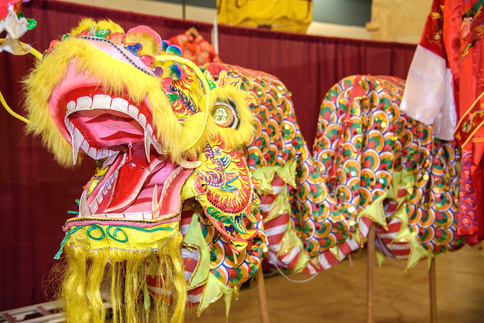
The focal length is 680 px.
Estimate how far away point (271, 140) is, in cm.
230.7
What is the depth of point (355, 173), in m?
2.471
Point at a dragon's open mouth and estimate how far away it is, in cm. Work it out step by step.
Position in the image: (121, 158)
Edge pixels: (78, 89), (159, 218)
Size in pixels = sqrt((159 - 78)^2 + (218 - 89)^2) = 152 px
Physical size: about 40.0 cm
Depth = focal length * physical size / size in pixels = 680 * 40.0 / 152 = 178.9 cm
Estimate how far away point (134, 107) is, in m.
1.649
